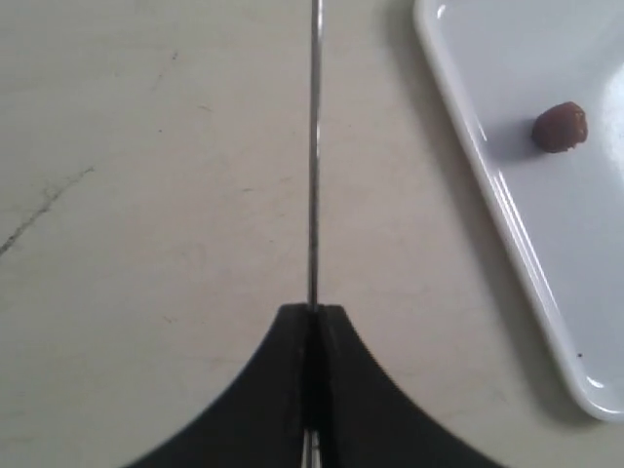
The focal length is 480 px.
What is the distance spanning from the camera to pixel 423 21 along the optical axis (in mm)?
266

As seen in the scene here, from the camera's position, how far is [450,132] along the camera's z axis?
0.267 metres

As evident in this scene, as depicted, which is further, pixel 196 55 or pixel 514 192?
pixel 514 192

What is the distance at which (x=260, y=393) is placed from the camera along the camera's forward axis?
77 millimetres

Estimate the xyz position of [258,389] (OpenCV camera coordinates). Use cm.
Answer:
(-0.8, 2.9, 7.8)

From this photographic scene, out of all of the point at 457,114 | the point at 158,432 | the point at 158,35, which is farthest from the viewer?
the point at 457,114

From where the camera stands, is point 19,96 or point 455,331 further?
point 455,331

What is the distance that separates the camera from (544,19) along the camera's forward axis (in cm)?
28.7

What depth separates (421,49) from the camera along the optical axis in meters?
0.270

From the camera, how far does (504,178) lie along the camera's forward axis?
0.878 ft

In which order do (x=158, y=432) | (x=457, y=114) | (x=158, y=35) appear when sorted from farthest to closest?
1. (x=457, y=114)
2. (x=158, y=35)
3. (x=158, y=432)

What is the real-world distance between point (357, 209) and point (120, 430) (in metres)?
0.151

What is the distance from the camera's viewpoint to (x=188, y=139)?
238mm

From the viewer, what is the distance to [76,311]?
21.8 cm

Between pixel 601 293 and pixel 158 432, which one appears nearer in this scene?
pixel 158 432

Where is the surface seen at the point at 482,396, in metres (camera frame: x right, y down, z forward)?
(0.089, 0.095, 0.250)

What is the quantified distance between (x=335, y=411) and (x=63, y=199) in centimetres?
19.4

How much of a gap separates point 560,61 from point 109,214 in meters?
0.264

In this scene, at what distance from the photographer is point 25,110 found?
226mm

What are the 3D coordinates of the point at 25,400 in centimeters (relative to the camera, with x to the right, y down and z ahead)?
(-12.3, 8.2, 21.0)

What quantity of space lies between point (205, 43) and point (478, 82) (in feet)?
0.497

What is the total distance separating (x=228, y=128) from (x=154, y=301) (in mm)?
92

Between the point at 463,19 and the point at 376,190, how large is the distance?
114 mm
